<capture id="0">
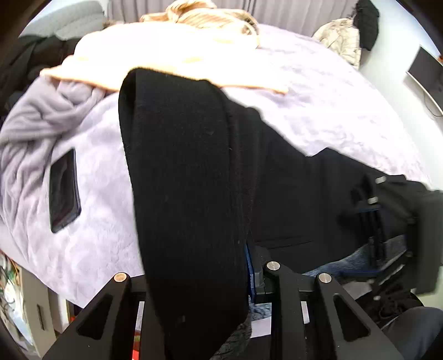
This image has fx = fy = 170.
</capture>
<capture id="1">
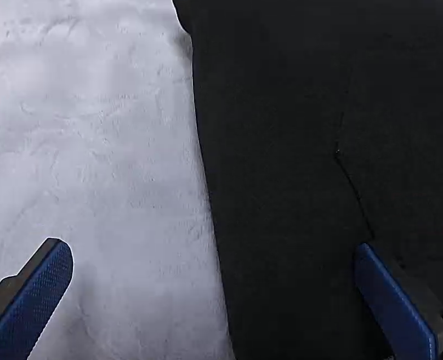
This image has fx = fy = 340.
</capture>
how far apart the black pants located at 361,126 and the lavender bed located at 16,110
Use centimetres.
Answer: About 17.4 cm apart.
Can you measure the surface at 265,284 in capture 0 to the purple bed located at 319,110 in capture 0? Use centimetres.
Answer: They're about 37.9 cm apart.
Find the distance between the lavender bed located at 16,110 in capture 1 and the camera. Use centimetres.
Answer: 15.3 cm.
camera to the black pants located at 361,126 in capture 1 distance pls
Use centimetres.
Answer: About 14.3 cm.
